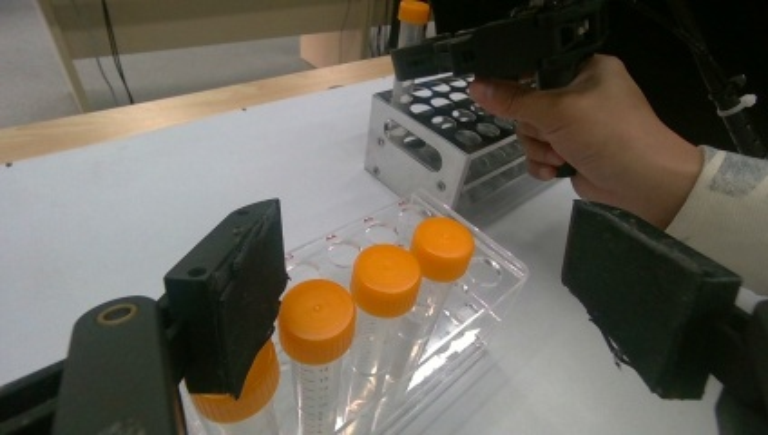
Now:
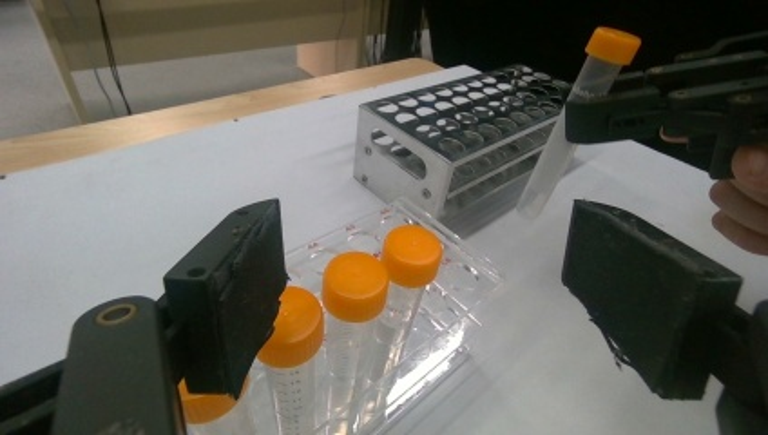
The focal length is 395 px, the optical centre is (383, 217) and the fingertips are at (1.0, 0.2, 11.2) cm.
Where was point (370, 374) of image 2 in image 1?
[390, 370]
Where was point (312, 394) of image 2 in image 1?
[337, 390]
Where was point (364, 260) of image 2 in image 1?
[396, 252]
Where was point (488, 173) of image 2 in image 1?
[503, 165]
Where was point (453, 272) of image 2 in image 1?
[474, 267]
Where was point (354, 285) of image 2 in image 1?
[386, 279]
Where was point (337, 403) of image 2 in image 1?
[356, 399]
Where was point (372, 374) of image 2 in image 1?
[392, 370]
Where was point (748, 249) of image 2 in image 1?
out of view
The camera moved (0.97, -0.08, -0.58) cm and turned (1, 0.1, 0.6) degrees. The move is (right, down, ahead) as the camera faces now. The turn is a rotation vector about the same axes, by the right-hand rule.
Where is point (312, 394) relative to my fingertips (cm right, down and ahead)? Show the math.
Same point in image 1: (337, 390)
Lens distortion: small
Corrected for the turn = (337, 390) rotated by (-1, -0.1, -0.6) degrees = (338, 399)
Disparity in x = 338 - 312 = 26 px
Pixels from centre = 338 - 383 = -45 px
Depth = (focal length · move right - pixels from centre · move ahead) / disparity = (395 · 0.97 - (-45) · (-0.58)) / 26 = (383.15 - 26.1) / 26 = 357.05 / 26 = 13.7 cm
Right of the camera = (x - centre x) · depth / focal length = (312 - 383) · 13.7 / 395 = -2.5 cm
Down from the camera = (y - centre y) · depth / focal length = (394 - 217) · 13.7 / 395 = 6.1 cm
From the fingertips = (right, down, depth) - fingertips = (-2.5, 6.1, 13.7) - (1.0, 0.2, 11.2) = (-3.5, 5.9, 2.5) cm
Between the fingers? no
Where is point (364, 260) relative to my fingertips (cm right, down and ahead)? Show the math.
Same point in image 1: (396, 252)
Lens distortion: small
Corrected for the turn = (396, 252) rotated by (-1, -0.1, -0.6) degrees = (396, 259)
Disparity in x = 396 - 364 = 32 px
Pixels from centre = 396 - 383 = 13 px
Depth = (focal length · move right - pixels from centre · move ahead) / disparity = (395 · 0.97 - 13 · (-0.58)) / 32 = (383.15 - (-7.54)) / 32 = 390.69 / 32 = 12.2 cm
Right of the camera = (x - centre x) · depth / focal length = (364 - 383) · 12.2 / 395 = -0.6 cm
Down from the camera = (y - centre y) · depth / focal length = (260 - 217) · 12.2 / 395 = 1.3 cm
From the fingertips = (right, down, depth) - fingertips = (-0.6, 1.3, 12.2) - (1.0, 0.2, 11.2) = (-1.6, 1.1, 1.0) cm
Between the fingers? maybe
